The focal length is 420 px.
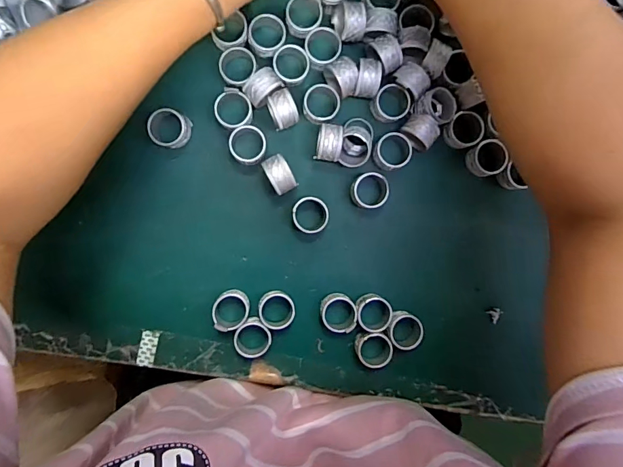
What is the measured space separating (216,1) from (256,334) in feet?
0.773

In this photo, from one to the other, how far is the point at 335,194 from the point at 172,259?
0.454 feet

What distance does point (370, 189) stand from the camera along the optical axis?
1.085ft

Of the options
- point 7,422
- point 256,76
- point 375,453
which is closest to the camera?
point 7,422

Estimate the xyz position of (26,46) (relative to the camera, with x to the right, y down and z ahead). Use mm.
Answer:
(-138, -91, 198)

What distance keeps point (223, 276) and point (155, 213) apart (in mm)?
72

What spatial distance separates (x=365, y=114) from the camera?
328 mm

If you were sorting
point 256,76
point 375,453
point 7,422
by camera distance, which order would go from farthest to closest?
1. point 256,76
2. point 375,453
3. point 7,422

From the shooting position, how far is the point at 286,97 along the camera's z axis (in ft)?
0.978

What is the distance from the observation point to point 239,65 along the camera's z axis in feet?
1.052

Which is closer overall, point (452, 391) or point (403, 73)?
point (403, 73)

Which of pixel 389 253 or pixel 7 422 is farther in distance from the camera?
pixel 389 253

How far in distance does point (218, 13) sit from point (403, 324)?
0.264 m

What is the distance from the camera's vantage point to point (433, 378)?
346 mm

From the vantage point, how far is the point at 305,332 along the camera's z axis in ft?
1.101

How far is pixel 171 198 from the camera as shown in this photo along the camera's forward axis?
1.059ft

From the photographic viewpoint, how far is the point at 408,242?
1.127 feet

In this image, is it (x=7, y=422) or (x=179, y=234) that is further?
(x=179, y=234)

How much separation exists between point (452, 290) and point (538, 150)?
0.514ft

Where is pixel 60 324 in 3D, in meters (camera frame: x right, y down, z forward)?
(-0.193, 0.070, 0.322)

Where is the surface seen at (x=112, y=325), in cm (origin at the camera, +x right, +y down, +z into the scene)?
(-15.4, 7.1, 32.4)

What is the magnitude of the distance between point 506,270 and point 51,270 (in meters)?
0.361

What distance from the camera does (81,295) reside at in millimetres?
322
